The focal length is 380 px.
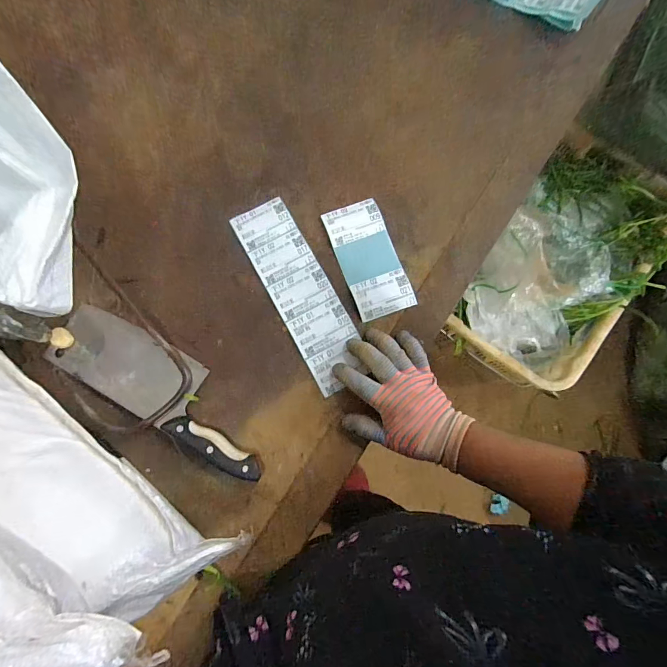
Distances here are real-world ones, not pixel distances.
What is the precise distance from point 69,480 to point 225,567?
19.2cm

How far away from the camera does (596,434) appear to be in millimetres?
1274

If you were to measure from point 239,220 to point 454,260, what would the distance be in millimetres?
279

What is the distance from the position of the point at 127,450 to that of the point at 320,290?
288 mm

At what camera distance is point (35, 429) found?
13.36 inches

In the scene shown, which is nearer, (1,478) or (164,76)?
(1,478)

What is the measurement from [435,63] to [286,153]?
0.255 m

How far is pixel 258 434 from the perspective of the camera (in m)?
0.440

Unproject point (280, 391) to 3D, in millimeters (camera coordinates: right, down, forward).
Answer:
(-64, 69, 450)

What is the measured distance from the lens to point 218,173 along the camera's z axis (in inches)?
19.67

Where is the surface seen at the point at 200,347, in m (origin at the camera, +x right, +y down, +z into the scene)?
(-0.159, 0.017, 0.451)

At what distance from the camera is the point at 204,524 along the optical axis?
423mm

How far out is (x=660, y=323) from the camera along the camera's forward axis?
121.6 centimetres

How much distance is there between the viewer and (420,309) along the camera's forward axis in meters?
0.462

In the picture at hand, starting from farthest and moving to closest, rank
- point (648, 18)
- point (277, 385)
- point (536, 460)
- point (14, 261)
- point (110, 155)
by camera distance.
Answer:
point (648, 18) → point (110, 155) → point (277, 385) → point (536, 460) → point (14, 261)

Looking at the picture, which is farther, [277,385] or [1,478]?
[277,385]

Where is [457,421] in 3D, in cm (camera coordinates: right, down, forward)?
(13.3, 9.4, 40.4)

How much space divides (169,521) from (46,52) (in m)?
0.641

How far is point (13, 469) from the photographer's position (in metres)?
0.307

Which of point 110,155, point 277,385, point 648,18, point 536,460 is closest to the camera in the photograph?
point 536,460

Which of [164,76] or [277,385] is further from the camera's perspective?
[164,76]

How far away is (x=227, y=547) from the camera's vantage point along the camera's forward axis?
12.44 inches

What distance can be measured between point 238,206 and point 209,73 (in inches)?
8.39
